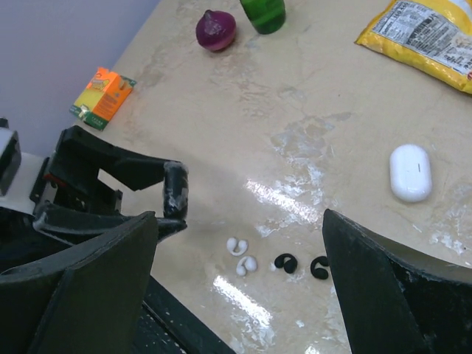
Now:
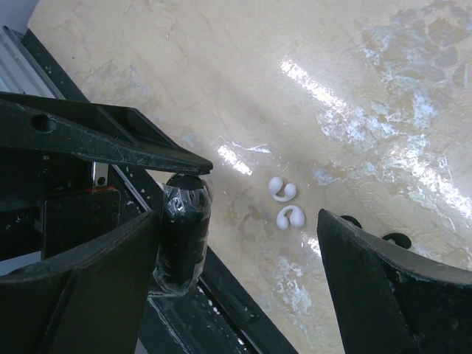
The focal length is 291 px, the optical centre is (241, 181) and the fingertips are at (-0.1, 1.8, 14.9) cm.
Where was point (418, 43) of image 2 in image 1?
[302, 138]
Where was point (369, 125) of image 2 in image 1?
[286, 190]
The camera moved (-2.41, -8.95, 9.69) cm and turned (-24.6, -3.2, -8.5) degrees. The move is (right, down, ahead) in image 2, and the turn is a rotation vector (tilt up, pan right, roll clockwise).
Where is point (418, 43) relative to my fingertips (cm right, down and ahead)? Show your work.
In image 1: (302, 138)
Lens distortion: small
Corrected for the turn = (302, 138) rotated by (24.6, 3.2, 8.5) degrees = (349, 4)
Shift in x = 349 - 418 = -69 px
Pixels from centre = 349 - 241 = 108 px
Depth = (focal length * move right - pixels from centre * move ahead) / shift = (291 * (-2.41) - 108 * 9.69) / (-69) = (-701.31 - 1046.52) / (-69) = -1747.83 / (-69) = 25.3 cm
Right of the camera: about 15.6 cm
Down from the camera: about -12.3 cm
Offset = (right, down, depth) - fingertips = (15.6, -12.3, 25.3) - (-0.1, 1.8, 14.9) = (15.7, -14.1, 10.4) cm
Would the fingertips close on that exact spot? no
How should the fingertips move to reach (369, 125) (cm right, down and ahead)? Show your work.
In image 1: (286, 190)
Lens distortion: small
Corrected for the turn = (286, 190) rotated by (24.6, 3.2, 8.5) degrees = (315, 67)
Shift in y = 67 - 125 = -58 px
Pixels from centre = 67 - 181 = -114 px
Depth = (focal length * move down - pixels from centre * move ahead) / shift = (291 * (-8.95) - (-114) * 9.69) / (-58) = (-2604.45 - (-1104.66)) / (-58) = -1499.79 / (-58) = 25.9 cm
Right of the camera = (x - centre x) * depth / focal length = (369 - 241) * 25.9 / 291 = 11.4 cm
Down from the camera = (y - centre y) * depth / focal length = (125 - 181) * 25.9 / 291 = -5.0 cm
Offset = (right, down, depth) - fingertips = (11.4, -5.0, 25.9) - (-0.1, 1.8, 14.9) = (11.5, -6.8, 11.0) cm
Would the fingertips close on that exact spot? no
